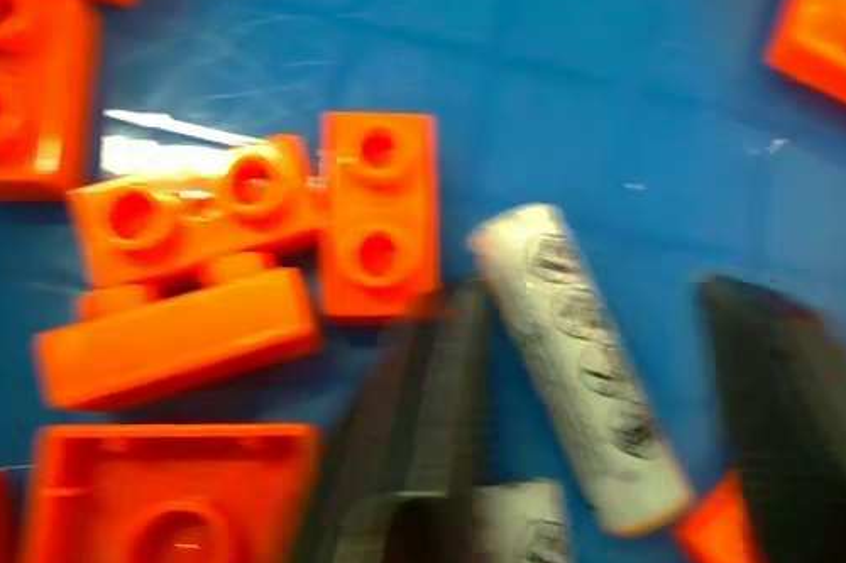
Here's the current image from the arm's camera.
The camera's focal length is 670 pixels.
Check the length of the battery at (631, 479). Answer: 5.4 cm
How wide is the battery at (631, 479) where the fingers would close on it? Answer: 1.5 cm
